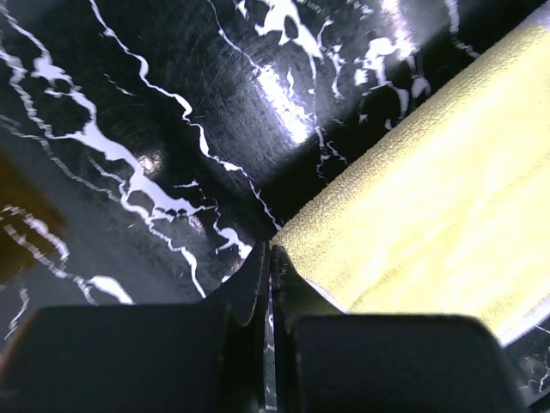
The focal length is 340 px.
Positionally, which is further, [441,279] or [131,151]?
[441,279]

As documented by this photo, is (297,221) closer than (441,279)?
Yes

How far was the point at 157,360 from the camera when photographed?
1.20 inches

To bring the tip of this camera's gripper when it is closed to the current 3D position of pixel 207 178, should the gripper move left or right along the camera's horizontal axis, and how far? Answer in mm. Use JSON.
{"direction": "left", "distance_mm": 32}

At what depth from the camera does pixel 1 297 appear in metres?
0.17

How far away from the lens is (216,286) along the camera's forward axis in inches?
7.66

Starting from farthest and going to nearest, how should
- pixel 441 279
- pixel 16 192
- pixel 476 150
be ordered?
pixel 441 279 → pixel 476 150 → pixel 16 192

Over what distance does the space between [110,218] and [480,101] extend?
0.603 feet

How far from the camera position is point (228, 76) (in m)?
0.15

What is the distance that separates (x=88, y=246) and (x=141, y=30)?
4.11 inches

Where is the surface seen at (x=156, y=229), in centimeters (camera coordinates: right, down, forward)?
(-6.1, 1.0, 17.2)

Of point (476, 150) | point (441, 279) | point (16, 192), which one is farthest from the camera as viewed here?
point (441, 279)

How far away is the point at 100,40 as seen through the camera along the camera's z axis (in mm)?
134

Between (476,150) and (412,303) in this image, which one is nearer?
(476,150)

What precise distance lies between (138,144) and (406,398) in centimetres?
15.2

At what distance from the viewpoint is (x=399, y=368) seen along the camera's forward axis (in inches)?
1.19

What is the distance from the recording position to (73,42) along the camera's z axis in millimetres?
132

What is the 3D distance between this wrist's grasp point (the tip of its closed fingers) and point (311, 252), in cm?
2.1

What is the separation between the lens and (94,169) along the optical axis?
153 millimetres

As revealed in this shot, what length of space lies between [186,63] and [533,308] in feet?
0.89

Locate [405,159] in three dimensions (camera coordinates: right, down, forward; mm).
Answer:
(59, -23, 154)

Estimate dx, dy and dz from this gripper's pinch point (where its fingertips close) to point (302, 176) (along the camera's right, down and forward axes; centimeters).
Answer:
(1.6, -3.7, 3.0)

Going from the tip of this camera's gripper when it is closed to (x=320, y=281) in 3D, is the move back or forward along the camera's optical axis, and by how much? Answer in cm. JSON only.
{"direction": "forward", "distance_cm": 2.5}

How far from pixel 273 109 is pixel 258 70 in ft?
0.06

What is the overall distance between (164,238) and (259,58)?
0.329 feet

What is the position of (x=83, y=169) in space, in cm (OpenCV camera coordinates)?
(-8.8, -1.9, 15.2)

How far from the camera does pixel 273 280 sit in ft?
0.33
